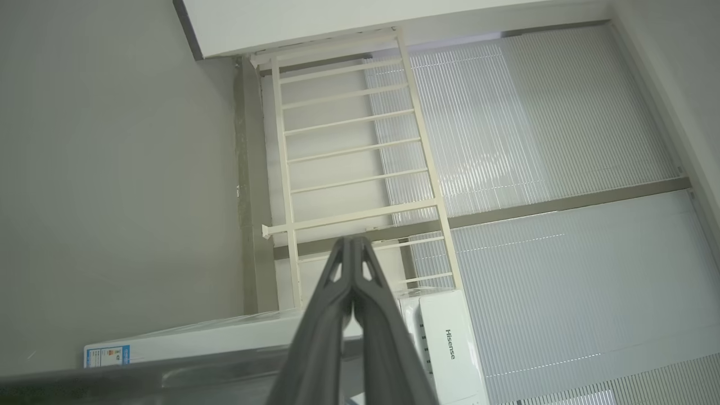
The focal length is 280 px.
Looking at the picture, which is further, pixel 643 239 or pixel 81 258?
pixel 643 239

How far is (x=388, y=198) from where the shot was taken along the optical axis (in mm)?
1573

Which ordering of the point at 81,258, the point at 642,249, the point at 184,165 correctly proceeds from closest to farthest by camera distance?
the point at 81,258
the point at 184,165
the point at 642,249

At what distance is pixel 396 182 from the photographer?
1.58 meters

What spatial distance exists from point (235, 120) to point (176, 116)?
550 millimetres

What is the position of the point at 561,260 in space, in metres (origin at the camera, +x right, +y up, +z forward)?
(1.041, -0.227, 1.407)

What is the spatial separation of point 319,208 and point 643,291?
1788mm

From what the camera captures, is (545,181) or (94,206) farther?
(545,181)

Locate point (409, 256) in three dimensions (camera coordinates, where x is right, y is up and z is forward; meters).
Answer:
(0.257, -0.212, 1.464)

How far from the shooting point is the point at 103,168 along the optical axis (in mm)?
712

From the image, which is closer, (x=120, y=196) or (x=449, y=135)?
(x=120, y=196)

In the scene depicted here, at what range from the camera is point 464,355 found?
1.711 ft

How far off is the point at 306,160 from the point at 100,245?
1.09 metres

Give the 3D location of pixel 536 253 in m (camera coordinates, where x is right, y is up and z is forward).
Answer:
(0.916, -0.189, 1.417)

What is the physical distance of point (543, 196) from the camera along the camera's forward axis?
148.3 cm

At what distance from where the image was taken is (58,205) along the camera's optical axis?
1.917 feet

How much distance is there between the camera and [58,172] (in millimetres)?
585

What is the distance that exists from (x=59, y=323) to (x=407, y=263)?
127.6 centimetres

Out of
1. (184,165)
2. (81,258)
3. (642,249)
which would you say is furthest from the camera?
(642,249)

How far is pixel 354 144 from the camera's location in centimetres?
163.8

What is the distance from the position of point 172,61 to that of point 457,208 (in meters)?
1.49

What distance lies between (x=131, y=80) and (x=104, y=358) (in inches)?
32.29

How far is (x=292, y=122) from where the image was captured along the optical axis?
1.66m
